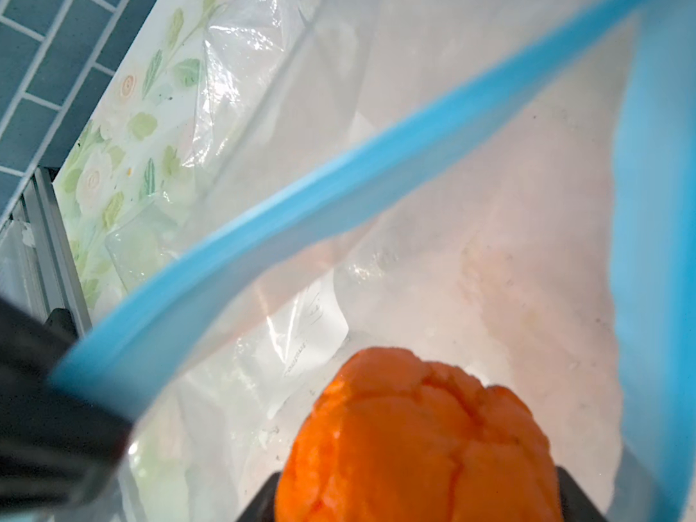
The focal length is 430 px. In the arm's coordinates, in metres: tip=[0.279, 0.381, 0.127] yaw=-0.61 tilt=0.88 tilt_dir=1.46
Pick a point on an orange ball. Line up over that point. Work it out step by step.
Orange ball: pixel (420, 518)
Spot straight below the gripper: (406, 490)
Gap right in the image ≈ 0.016 m
Gap up in the image ≈ 0.003 m
Image right, in the arm's axes = (cos(yaw), sin(yaw)) = (cos(-0.61), sin(-0.61)) = (0.820, -0.573)
Image up, in the arm's axes = (-sin(yaw), cos(yaw)) = (0.573, 0.820)
Move = gap right × image right + gap up × image up = 0.016 × (0.820, -0.573) + 0.003 × (0.573, 0.820) = (0.015, -0.007) m
New position = tip + move = (0.279, 0.381) + (0.015, -0.007) = (0.294, 0.374) m
Distance to move = √(0.015² + (-0.007)²) = 0.017 m
Lined up before moving (within 0.02 m)? 0.017 < 0.02, so yes
